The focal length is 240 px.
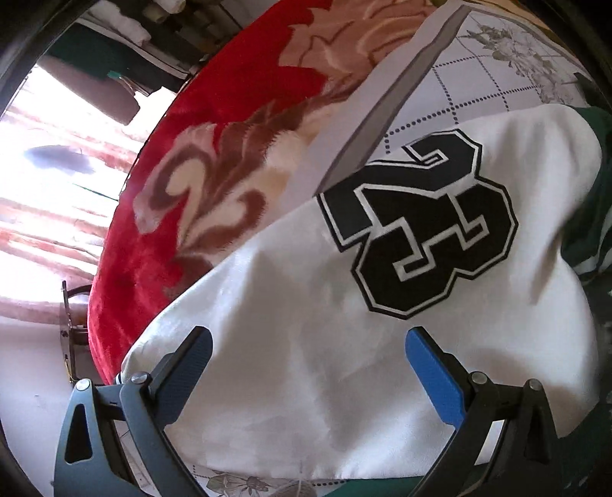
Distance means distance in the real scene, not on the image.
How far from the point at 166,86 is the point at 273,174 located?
101.5 centimetres

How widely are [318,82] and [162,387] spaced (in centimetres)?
26.0

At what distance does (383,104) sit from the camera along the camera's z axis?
15.5 cm

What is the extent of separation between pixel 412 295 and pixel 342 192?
7.8 cm

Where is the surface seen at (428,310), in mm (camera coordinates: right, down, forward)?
(69, 29, 118)

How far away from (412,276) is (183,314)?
17.4 cm

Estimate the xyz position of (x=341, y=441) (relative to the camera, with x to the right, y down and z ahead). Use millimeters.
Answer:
(23, 117, 116)

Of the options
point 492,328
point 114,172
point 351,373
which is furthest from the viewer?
point 114,172

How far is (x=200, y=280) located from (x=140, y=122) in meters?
1.39

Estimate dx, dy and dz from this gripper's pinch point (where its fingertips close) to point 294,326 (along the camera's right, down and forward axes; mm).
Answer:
(-7, 9, 16)

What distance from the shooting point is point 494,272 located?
0.326ft

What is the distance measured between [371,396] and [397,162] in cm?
14.8

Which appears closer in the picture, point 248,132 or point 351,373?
point 351,373

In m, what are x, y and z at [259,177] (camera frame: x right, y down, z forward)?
(-0.039, -0.069, 0.190)

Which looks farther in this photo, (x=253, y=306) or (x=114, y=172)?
(x=114, y=172)

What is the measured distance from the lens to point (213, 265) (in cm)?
19.0

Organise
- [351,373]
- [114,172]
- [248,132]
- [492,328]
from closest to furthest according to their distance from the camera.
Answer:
[492,328] → [351,373] → [248,132] → [114,172]

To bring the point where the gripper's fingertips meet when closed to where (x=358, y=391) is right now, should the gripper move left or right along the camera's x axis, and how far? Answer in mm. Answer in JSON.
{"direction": "right", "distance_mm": 33}

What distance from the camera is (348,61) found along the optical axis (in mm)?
178

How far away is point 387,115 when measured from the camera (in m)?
0.15

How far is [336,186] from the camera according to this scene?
0.15 metres

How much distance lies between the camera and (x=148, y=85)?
745 millimetres

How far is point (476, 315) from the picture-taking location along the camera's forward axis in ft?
0.33

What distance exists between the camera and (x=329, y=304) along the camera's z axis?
14.2 cm

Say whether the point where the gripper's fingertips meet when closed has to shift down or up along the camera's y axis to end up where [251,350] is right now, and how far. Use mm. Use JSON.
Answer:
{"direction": "down", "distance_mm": 29}

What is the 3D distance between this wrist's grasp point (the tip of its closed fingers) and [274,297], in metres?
0.03

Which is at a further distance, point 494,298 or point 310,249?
point 310,249
